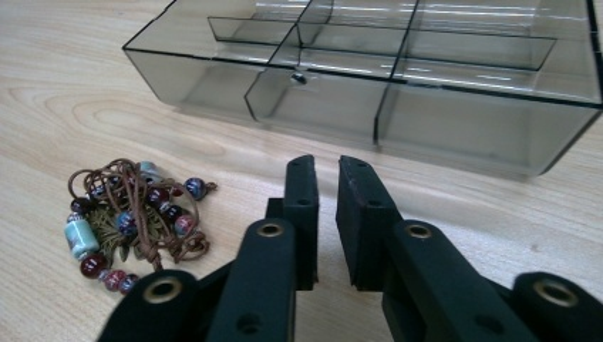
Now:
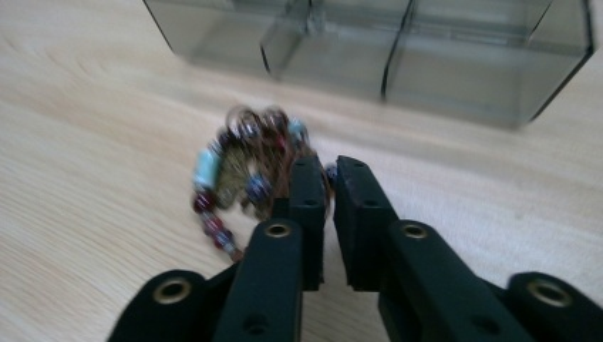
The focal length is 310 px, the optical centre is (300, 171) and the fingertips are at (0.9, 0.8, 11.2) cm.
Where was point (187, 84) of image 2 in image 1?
[175, 134]
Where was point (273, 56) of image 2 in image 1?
[260, 103]
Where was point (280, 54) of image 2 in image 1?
[270, 101]
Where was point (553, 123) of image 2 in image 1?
[570, 173]
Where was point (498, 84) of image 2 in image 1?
[504, 132]
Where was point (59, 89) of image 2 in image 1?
[51, 140]
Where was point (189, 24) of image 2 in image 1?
[176, 75]
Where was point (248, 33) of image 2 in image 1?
[236, 81]
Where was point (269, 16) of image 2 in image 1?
[256, 64]
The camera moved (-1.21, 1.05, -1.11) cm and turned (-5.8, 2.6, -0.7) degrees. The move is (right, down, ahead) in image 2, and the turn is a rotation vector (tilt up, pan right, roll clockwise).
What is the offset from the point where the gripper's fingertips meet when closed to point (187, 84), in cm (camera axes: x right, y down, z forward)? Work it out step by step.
In image 1: (175, 134)
Lens distortion: small
Corrected for the turn = (175, 134) rotated by (5.8, -2.6, 0.7) degrees = (157, 99)
Shift in x = 157 - 187 = -30 px
Pixels from centre = 157 - 300 = -143 px
Depth = (focal length · move right - pixels from centre · move ahead) / shift = (310 · (-1.21) - (-143) · (-1.11)) / (-30) = (-375.1 - 158.73) / (-30) = -533.83 / (-30) = 17.8 cm
Right of the camera = (x - centre x) · depth / focal length = (187 - 300) · 17.8 / 310 = -6.5 cm
Down from the camera = (y - centre y) · depth / focal length = (84 - 171) · 17.8 / 310 = -5.0 cm
From the fingertips = (right, down, depth) - fingertips = (-6.5, -5.0, 17.8) - (0.9, 0.8, 11.2) = (-7.4, -5.8, 6.6) cm
Between the fingers? no
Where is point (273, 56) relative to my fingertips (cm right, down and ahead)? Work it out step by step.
In image 1: (260, 103)
Lens distortion: small
Corrected for the turn = (260, 103) rotated by (5.8, -2.6, 0.7) degrees = (245, 68)
Shift in x = 245 - 273 = -28 px
Pixels from centre = 245 - 300 = -55 px
Depth = (focal length · move right - pixels from centre · move ahead) / shift = (310 · (-1.21) - (-55) · (-1.11)) / (-28) = (-375.1 - 61.05) / (-28) = -436.15 / (-28) = 15.6 cm
Right of the camera = (x - centre x) · depth / focal length = (273 - 300) · 15.6 / 310 = -1.4 cm
Down from the camera = (y - centre y) · depth / focal length = (56 - 171) · 15.6 / 310 = -5.8 cm
From the fingertips = (right, down, depth) - fingertips = (-1.4, -5.8, 15.6) - (0.9, 0.8, 11.2) = (-2.3, -6.6, 4.4) cm
Between the fingers? no
